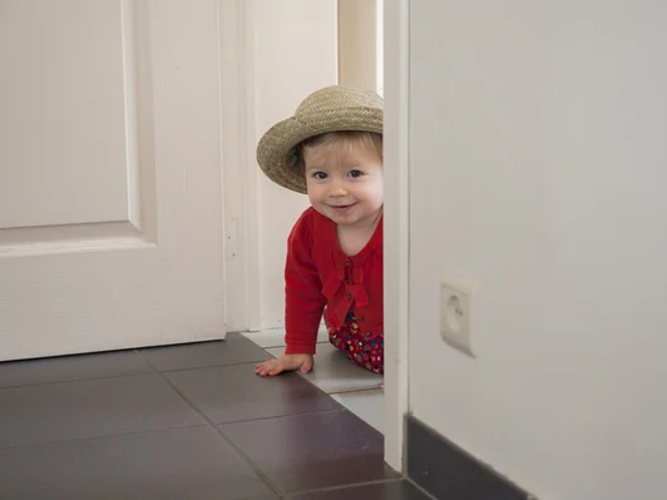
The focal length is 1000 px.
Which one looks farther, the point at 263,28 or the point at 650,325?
the point at 263,28

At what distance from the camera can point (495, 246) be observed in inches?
40.7

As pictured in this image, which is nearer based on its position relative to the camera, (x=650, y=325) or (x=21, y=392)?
(x=650, y=325)

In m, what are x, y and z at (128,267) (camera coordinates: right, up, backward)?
(-0.39, -0.03, -1.90)

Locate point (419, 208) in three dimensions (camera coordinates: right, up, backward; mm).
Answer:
(104, 50, -1200)

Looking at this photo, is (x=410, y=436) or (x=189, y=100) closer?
(x=410, y=436)

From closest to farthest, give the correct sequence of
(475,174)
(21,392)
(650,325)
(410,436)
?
(650,325), (475,174), (410,436), (21,392)

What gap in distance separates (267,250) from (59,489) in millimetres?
933

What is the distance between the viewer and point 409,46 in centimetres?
120

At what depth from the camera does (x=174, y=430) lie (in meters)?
1.45

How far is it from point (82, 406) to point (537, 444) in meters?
0.84

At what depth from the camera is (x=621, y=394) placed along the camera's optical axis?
0.84 metres

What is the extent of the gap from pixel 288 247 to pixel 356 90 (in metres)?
0.33

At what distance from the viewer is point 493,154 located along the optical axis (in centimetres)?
103

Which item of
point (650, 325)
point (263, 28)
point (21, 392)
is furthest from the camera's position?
point (263, 28)

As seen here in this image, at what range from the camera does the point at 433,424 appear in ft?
3.99

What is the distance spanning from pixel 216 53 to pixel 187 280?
0.45m

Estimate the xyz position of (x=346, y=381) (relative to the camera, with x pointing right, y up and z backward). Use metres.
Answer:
(0.02, -0.23, -1.72)

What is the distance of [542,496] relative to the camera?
0.98 metres

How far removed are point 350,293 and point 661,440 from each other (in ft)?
3.28

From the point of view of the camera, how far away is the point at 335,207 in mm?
1719

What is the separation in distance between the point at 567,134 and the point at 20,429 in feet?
3.10

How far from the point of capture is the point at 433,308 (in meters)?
1.19
